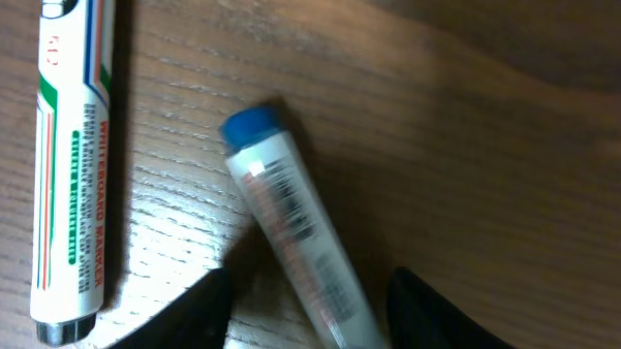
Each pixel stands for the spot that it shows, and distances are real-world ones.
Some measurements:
- how far is it the spot at [519, 3] to the spot at [273, 88]
- The straight-line distance between the spot at [519, 3] and the spot at [273, 88] is 2.9 inches.
- what's the real distance the spot at [179, 53] to the spot at [590, 102]
- The segment joining the spot at [179, 53] and the spot at [590, 102] has a length of 4.7 inches.
- How much distance separates the camera from the spot at [519, 3]?
- Seen from the camera, the spot at [519, 3] lies at a depth of 3.7 inches.
